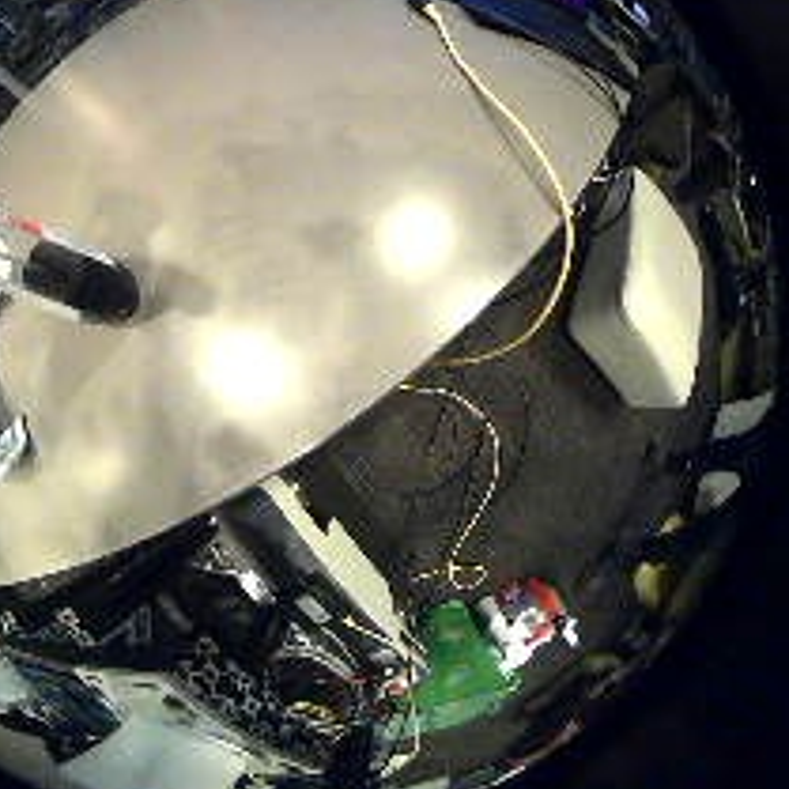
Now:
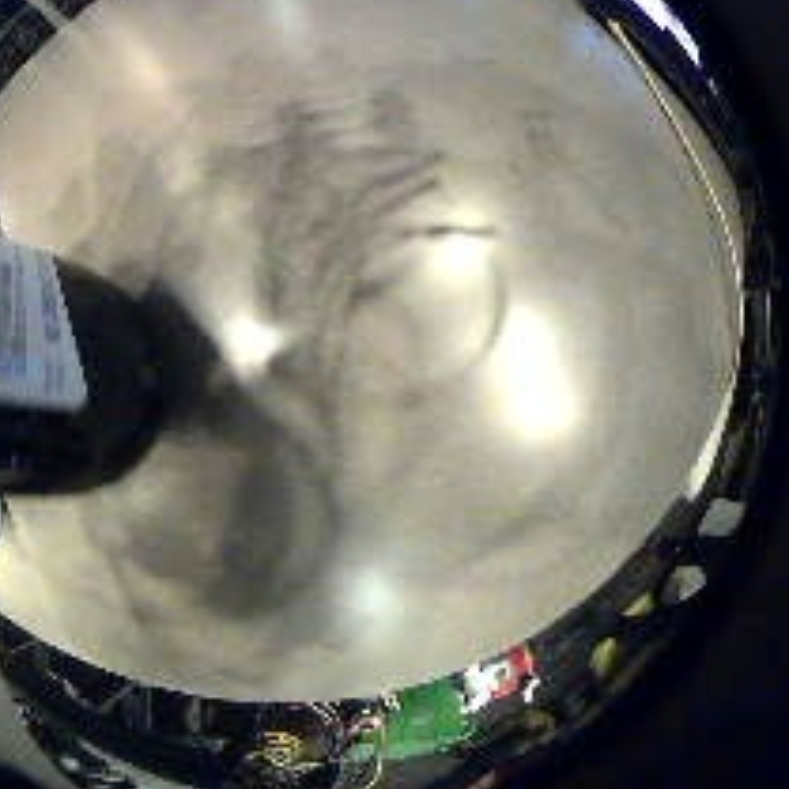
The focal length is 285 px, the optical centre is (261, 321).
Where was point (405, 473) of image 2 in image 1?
[207, 303]
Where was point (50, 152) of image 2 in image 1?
[46, 209]
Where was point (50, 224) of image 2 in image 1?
hidden
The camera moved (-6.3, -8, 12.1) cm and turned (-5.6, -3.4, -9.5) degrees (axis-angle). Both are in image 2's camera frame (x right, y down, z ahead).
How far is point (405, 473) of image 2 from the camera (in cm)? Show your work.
Match in image 1: (207, 303)
Lens distortion: too large to triangulate
Estimated depth ≈ 7.0 cm
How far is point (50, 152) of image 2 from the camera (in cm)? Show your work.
Match in image 1: (46, 209)
Lens distortion: too large to triangulate
Estimated depth ≈ 15.8 cm
